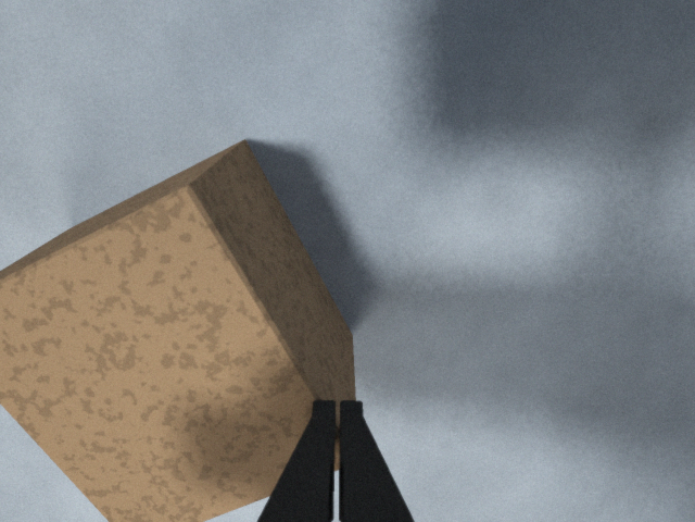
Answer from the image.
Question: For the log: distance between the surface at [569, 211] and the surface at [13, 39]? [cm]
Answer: Around 16.2 cm.

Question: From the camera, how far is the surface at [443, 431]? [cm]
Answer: Around 17.8 cm.

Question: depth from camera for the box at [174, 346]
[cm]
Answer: Around 9.7 cm.

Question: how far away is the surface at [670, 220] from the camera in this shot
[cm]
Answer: Around 14.9 cm.

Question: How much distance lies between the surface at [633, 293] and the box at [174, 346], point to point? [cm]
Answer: Around 14.1 cm.

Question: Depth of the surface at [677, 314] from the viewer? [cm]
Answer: Around 16.2 cm.

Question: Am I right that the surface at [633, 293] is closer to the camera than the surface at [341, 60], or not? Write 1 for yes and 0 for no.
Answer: 0

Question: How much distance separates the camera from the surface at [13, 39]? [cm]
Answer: Around 12.8 cm.

